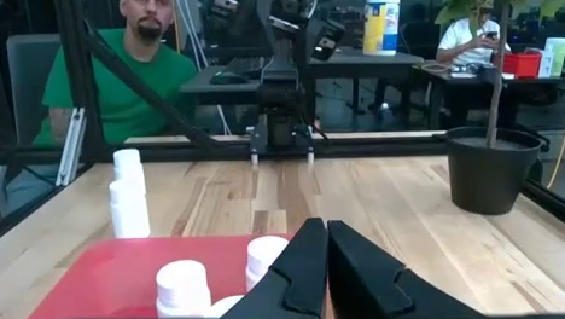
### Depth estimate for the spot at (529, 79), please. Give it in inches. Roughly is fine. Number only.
104

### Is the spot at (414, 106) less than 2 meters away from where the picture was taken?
nope

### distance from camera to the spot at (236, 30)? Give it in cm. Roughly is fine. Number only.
48

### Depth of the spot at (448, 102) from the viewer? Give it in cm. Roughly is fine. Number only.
328

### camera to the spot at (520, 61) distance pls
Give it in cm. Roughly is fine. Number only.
263

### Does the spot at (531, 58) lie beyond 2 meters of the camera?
yep

